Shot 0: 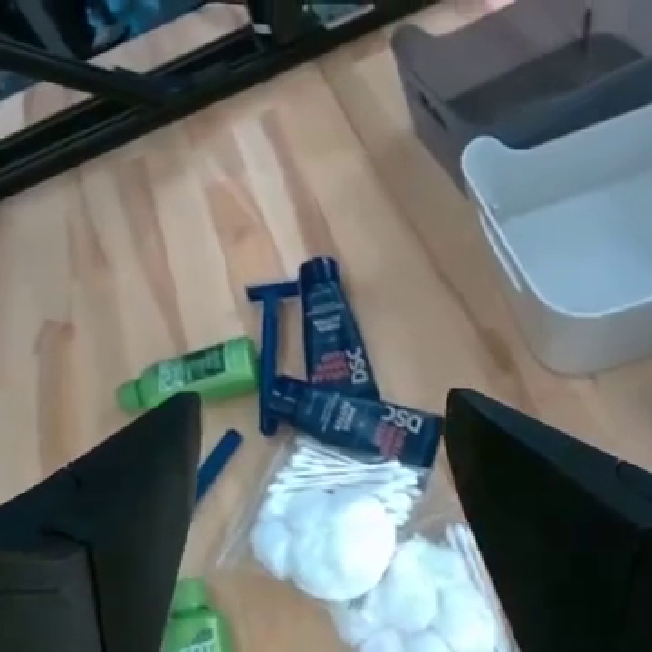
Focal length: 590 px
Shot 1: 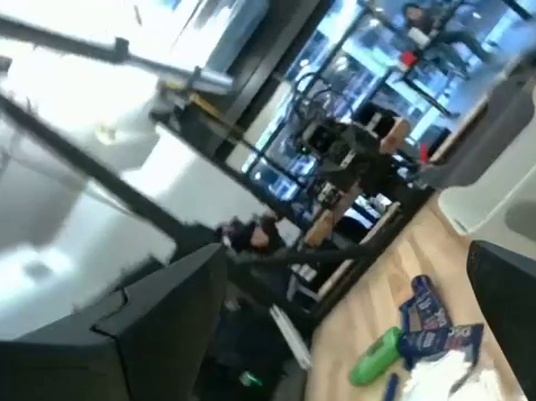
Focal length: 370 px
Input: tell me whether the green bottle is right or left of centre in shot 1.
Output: right
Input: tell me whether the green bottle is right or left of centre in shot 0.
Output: left
